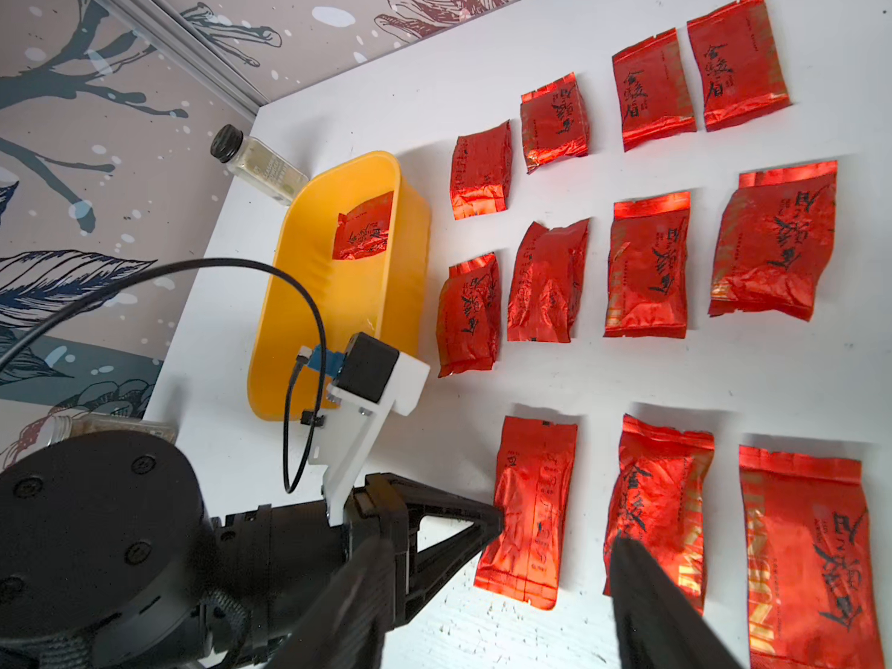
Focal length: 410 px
Q: Please say if the shallow yellow-orange plastic storage box at column 348, row 296 is on the left or right of the tool.
A: Left, no doubt.
Q: How much further along its pointing direction must the tool tip go to reach the level of the shallow yellow-orange plastic storage box at column 348, row 296? Round it.
A: Approx. 35 cm.
